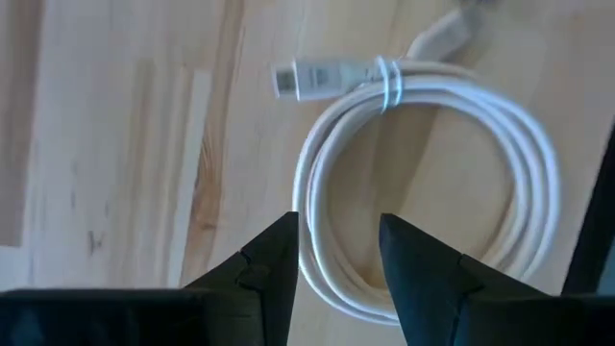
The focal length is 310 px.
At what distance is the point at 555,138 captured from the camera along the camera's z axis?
0.180m

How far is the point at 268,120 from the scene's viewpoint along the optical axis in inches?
6.60

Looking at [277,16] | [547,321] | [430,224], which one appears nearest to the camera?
[547,321]

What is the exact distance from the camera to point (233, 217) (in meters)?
0.173

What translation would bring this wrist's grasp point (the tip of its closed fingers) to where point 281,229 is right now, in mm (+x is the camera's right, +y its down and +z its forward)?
(-18, -4, -22)

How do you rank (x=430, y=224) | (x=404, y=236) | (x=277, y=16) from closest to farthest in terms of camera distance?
(x=404, y=236) < (x=277, y=16) < (x=430, y=224)

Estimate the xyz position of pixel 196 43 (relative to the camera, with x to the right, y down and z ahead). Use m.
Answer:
(-0.059, -0.069, 0.160)

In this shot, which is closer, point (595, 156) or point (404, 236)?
point (404, 236)

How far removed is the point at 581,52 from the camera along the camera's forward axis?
17.4cm

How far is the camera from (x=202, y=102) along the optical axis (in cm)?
16.4

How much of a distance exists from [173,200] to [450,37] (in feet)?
0.575

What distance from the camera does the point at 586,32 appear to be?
173 mm

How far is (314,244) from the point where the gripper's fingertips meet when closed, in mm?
54

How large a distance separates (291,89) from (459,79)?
0.286 ft

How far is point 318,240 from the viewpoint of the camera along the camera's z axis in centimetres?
16.0

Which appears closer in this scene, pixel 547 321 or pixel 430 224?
pixel 547 321

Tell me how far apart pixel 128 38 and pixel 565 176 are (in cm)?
25.6

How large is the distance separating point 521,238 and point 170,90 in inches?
8.60

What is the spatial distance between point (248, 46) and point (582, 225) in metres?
0.223

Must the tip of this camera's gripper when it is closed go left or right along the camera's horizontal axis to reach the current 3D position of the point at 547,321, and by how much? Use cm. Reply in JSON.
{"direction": "right", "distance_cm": 2.0}

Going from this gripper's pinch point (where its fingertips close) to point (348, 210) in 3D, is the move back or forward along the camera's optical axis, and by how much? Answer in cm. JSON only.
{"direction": "forward", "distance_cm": 6.8}

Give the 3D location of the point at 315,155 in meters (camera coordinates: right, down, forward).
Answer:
(0.003, -0.010, 0.155)

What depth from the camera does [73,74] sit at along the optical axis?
0.518 ft

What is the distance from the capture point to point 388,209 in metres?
0.179

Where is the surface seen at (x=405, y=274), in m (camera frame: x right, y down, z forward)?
(0.025, 0.025, 0.079)

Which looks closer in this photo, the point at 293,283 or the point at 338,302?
the point at 293,283

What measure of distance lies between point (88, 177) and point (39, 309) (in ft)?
0.521
